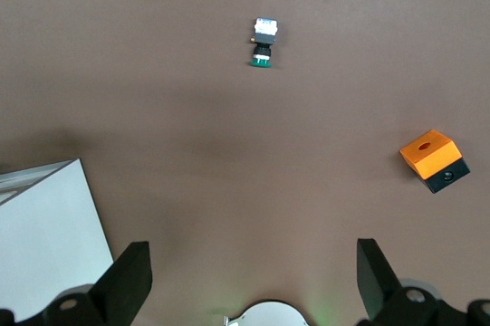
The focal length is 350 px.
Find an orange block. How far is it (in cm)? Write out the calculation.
Location: (433, 152)
Edge pixels: (410, 167), (451, 140)
Size in the image = √((451 − 410)² + (167 − 140)²) = 49 px
Actual size ≈ 7.7 cm
Depth = focal length × actual size / size in the image = 350 × 7.7 / 49 = 55.0 cm
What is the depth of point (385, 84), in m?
0.610
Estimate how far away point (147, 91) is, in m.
0.618
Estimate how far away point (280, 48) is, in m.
0.598
